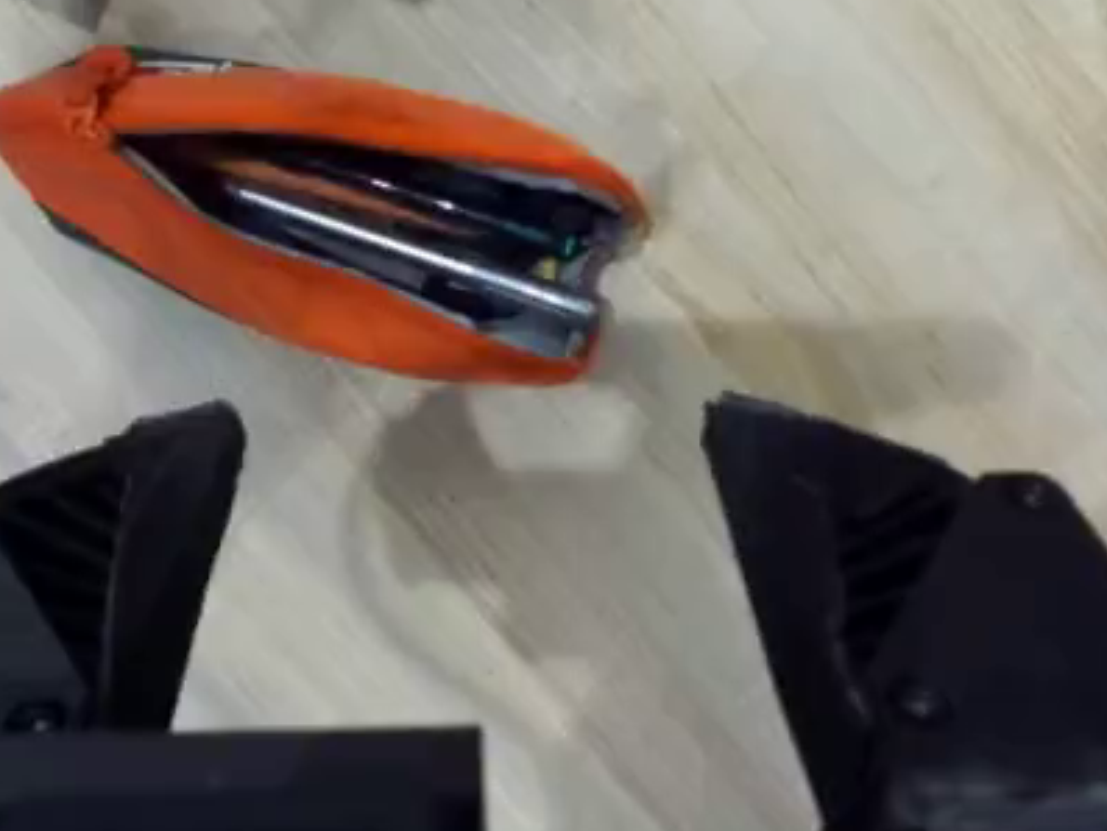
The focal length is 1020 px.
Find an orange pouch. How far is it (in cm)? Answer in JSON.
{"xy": [377, 218], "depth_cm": 36.2}
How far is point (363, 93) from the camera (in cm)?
31.2
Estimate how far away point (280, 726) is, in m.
0.41
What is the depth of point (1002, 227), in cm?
38.0
